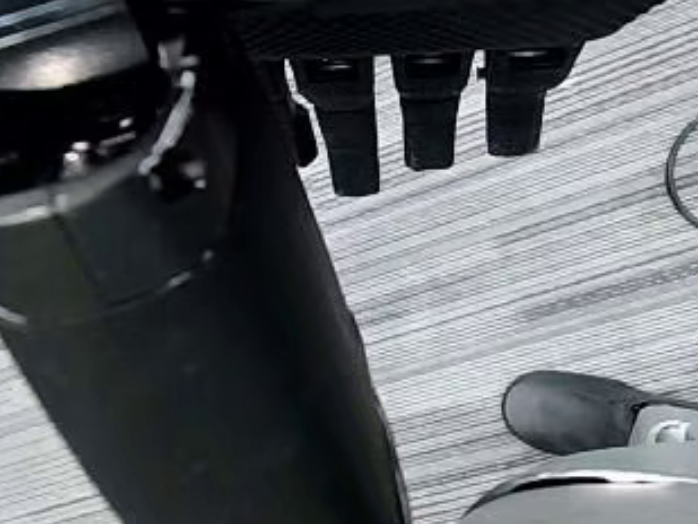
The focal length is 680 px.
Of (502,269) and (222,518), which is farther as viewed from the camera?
(502,269)

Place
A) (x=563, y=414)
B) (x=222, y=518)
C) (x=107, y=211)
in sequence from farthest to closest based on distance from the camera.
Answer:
(x=563, y=414)
(x=222, y=518)
(x=107, y=211)

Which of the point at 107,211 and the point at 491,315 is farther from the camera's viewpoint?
the point at 491,315

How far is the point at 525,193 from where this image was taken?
632 millimetres

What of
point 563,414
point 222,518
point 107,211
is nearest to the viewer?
point 107,211

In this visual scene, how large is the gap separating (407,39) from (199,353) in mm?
40

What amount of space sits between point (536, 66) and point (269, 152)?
0.188 ft

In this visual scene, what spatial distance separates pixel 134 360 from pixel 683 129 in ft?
2.065

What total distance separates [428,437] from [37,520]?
1.456 feet

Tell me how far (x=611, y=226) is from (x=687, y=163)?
8.4 cm

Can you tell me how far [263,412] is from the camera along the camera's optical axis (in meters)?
0.071

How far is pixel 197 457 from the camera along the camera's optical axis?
0.235ft

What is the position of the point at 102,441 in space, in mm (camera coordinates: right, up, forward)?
(-25, -18, 70)

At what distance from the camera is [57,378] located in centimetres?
6.6

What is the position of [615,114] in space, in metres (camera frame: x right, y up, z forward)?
(0.241, 0.135, 0.614)

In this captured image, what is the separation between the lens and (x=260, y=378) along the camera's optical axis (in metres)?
0.070

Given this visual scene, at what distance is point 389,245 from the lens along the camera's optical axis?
0.665m

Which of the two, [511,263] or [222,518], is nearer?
[222,518]

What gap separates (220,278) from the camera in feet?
0.208

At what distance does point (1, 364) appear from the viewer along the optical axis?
78.9 cm

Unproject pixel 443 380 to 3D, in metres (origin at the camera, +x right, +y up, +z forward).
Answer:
(0.087, -0.108, 0.641)

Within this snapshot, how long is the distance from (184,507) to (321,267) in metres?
0.029

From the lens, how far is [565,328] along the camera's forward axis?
0.614m
